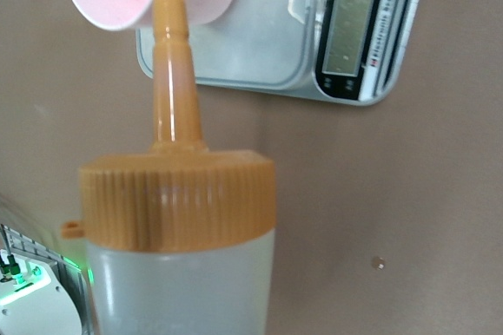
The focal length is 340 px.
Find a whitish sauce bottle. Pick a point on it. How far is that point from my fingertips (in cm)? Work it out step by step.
Where the fingertips would meet: at (205, 332), depth ≈ 16.4 cm
Whitish sauce bottle: at (180, 303), depth ≈ 8.7 cm
Forward = object depth - fingertip depth = 8.7 - 16.4 = -7.7 cm
Right of the fingertips ≈ -0.1 cm
Down from the fingertips ≈ -3.6 cm
Distance = sqrt(forward^2 + right^2 + down^2) = sqrt((-7.7)^2 + (-0.1)^2 + (-3.6)^2) = 8.5 cm
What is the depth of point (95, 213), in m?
0.080
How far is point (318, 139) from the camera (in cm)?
26.2
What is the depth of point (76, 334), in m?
0.563
